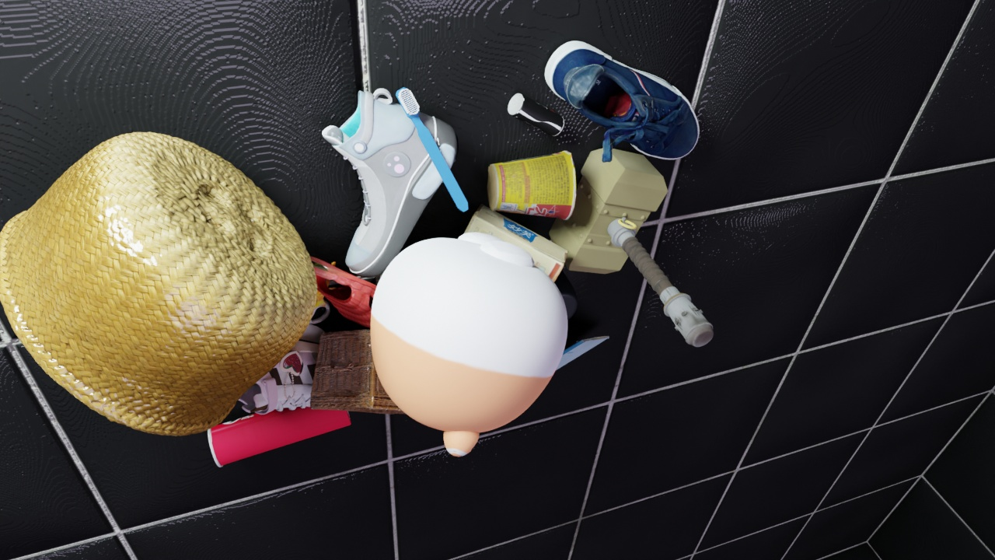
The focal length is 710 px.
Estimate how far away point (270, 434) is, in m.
1.161
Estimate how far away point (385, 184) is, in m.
0.891
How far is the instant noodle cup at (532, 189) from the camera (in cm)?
103.0
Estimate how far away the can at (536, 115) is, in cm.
98.3
